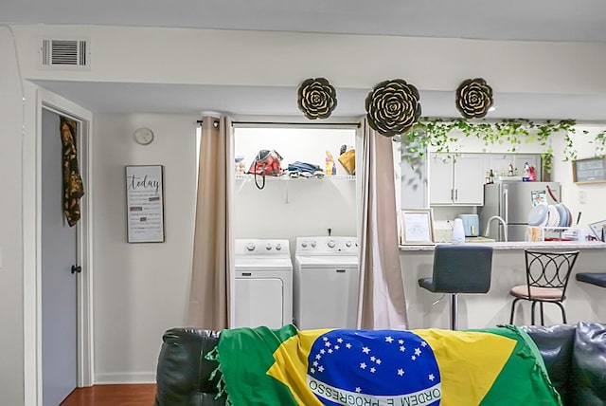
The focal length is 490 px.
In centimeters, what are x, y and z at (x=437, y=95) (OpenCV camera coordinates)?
(88, -70, 324)

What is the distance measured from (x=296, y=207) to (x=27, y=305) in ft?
9.19

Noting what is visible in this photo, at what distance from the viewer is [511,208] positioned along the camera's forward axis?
6.24m

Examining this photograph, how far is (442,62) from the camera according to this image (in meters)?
3.12

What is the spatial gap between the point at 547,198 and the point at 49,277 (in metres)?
5.61

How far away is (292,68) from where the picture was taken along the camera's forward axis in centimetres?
303

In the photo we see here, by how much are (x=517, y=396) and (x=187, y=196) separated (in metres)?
2.79

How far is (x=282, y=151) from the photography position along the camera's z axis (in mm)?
5137

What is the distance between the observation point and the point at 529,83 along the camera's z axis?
10.4ft

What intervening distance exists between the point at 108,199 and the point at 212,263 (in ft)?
3.15

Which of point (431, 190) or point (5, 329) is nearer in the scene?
point (5, 329)

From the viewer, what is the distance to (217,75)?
9.77 ft

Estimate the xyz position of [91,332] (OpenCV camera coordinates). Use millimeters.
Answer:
(-1618, 988, 3781)

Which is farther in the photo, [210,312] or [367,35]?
[210,312]

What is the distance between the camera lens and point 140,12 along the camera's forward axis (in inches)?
106

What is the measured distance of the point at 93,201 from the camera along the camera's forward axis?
12.6ft

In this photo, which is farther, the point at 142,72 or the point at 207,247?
the point at 207,247

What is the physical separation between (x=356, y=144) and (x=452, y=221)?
3327 mm

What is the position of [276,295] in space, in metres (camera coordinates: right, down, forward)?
(-0.23, 0.80, 4.30)

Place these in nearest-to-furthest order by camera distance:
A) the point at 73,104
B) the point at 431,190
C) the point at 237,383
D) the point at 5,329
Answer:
the point at 237,383 → the point at 5,329 → the point at 73,104 → the point at 431,190

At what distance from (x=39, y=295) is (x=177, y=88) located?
1.48 metres

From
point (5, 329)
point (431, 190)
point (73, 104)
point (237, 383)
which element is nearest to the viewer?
point (237, 383)

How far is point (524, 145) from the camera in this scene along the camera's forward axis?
6.55 metres
